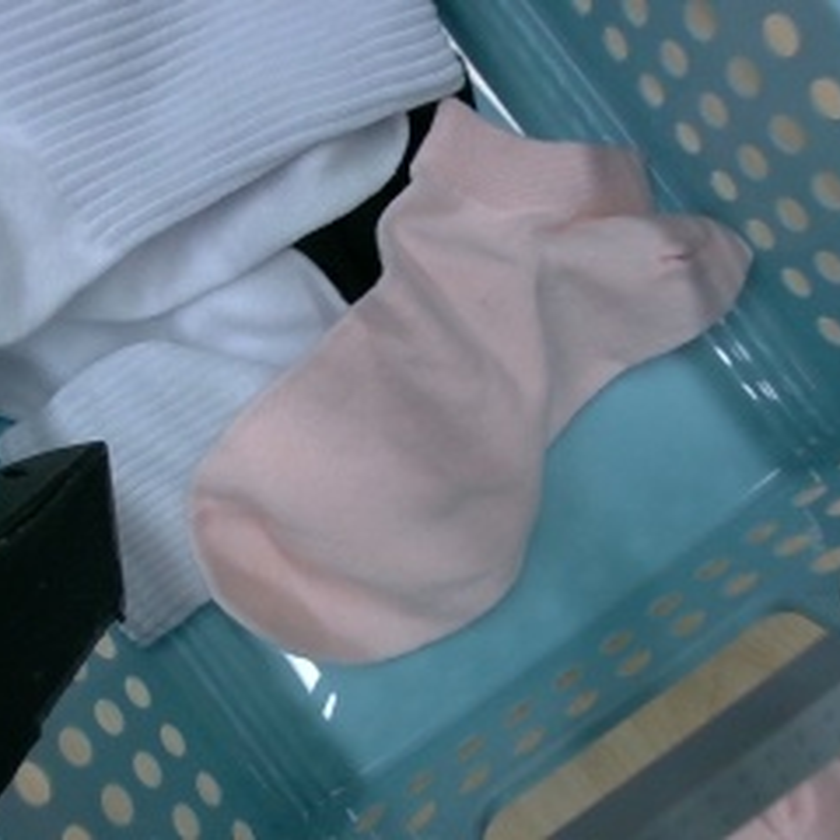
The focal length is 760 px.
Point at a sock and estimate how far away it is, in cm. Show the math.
Pixel: (369, 481)
Opposite edges: (289, 649), (621, 151)
Span in pixels = √((621 − 289)² + (649 − 151)²) = 599 px
True span ≈ 15.3 cm
Distance from the camera = focal length × true span ÷ span in pixels = 760 × 15.3 ÷ 599 = 19.4 cm
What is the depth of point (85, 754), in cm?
16.0
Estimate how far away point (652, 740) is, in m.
0.209
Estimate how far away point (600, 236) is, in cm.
18.8
